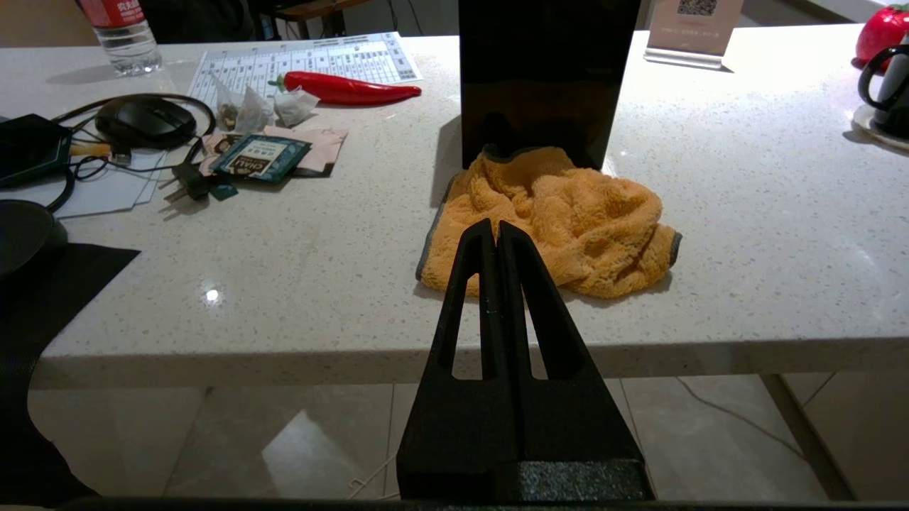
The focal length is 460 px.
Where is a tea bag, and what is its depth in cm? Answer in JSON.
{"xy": [295, 106], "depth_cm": 52.2}
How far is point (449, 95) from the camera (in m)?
0.58
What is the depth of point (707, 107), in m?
0.54
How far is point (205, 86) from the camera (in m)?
0.62
